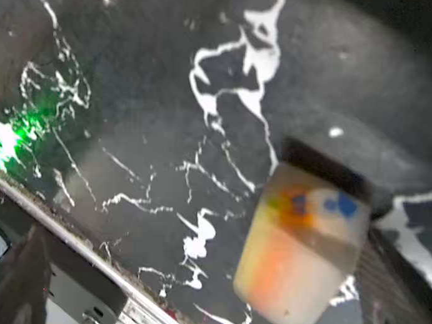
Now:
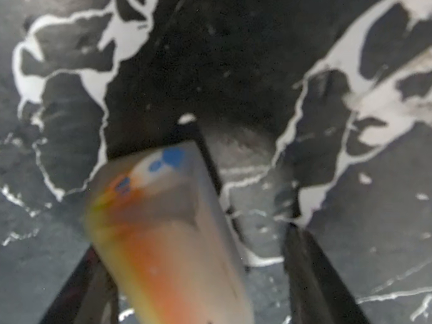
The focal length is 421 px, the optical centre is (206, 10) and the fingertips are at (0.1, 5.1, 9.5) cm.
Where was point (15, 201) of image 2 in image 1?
[223, 187]
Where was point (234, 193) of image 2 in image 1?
[409, 208]
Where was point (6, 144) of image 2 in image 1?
[204, 144]
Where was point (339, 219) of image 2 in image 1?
out of view
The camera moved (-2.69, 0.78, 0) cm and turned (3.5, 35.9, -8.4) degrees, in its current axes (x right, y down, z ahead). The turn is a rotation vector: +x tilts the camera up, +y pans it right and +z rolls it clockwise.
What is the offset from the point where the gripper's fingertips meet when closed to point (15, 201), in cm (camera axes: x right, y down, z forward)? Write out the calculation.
Same point in image 1: (223, 187)
Lens distortion: small
Without the rotation = (223, 187) rotated by (-3.5, -35.9, 8.4) degrees = (-117, 242)
Parallax in x = -117 - 15 = -132 px
Pixels from centre = -117 - 206 = -323 px
Depth = (focal length * move right - pixels from centre * move ahead) / parallax = (421 * (-2.69) - (-323) * 0) / (-132) = (-1132.49 - 0) / (-132) = -1132.49 / (-132) = 8.6 cm
Right of the camera ~ -3.9 cm
Down from the camera ~ 3.6 cm
From the fingertips = (right, down, depth) - fingertips = (-3.9, 3.6, 8.6) - (0.1, 5.1, 9.5) = (-4.0, -1.5, -0.9) cm
Between the fingers? maybe
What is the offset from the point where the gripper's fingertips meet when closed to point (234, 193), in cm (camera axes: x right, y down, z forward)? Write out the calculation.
Same point in image 1: (409, 208)
Lens distortion: small
Without the rotation = (409, 208) rotated by (-3.5, -35.9, 8.4) degrees = (102, 233)
Parallax in x = 102 - 234 = -132 px
Pixels from centre = 102 - 206 = -104 px
Depth = (focal length * move right - pixels from centre * move ahead) / parallax = (421 * (-2.69) - (-104) * 0) / (-132) = (-1132.49 - 0) / (-132) = -1132.49 / (-132) = 8.6 cm
Right of the camera ~ 0.6 cm
Down from the camera ~ 3.5 cm
From the fingertips = (right, down, depth) - fingertips = (0.6, 3.5, 8.6) - (0.1, 5.1, 9.5) = (0.5, -1.6, -0.9) cm
Between the fingers? no
